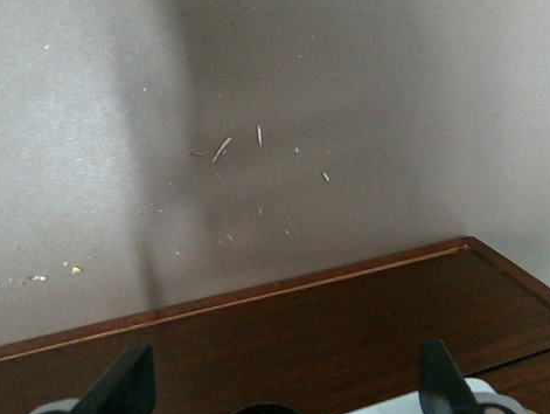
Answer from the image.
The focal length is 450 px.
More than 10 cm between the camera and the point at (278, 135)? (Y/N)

Y

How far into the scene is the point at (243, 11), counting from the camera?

23.3 cm, roughly.

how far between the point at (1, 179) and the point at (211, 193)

I get 10.4 cm.

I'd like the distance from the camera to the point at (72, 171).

Depth: 24.4 cm.

